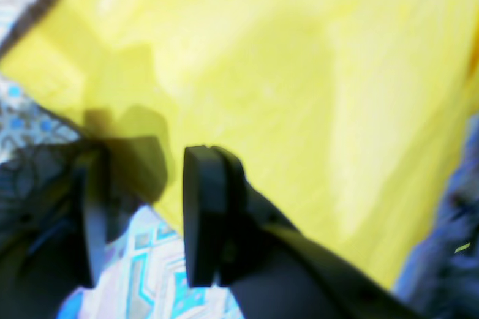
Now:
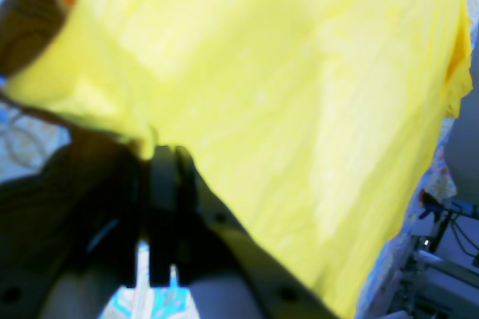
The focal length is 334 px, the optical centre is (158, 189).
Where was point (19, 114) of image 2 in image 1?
[59, 123]
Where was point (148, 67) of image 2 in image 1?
[164, 81]
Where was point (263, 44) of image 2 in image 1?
[267, 56]
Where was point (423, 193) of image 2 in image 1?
[454, 194]
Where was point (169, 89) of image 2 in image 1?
[183, 100]
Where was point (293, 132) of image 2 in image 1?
[302, 135]
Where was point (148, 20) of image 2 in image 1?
[163, 43]
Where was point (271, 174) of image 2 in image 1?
[282, 175]
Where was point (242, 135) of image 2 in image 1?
[251, 139]
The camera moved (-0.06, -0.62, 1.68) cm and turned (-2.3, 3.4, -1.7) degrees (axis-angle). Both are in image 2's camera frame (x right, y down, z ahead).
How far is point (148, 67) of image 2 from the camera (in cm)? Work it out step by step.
In image 1: (164, 81)
Lens distortion: small
Without the rotation = (164, 81) rotated by (2.3, -3.4, 1.7) degrees = (148, 66)
Disparity in y = 66 - 67 = -1 px, too small to triangulate
Estimated depth: about 11.0 cm
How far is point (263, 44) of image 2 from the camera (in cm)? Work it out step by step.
In image 1: (267, 56)
Lens distortion: small
Without the rotation = (267, 56) rotated by (2.3, -3.4, 1.7) degrees = (251, 46)
Disparity in x = 251 - 263 = -12 px
Pixels from centre = 251 - 158 = 93 px
Depth = (focal length * move right - pixels from centre * move ahead) / disparity = (334 * (-0.06) - 93 * 1.68) / (-12) = (-20.04 - 156.24) / (-12) = -176.28 / (-12) = 14.7 cm
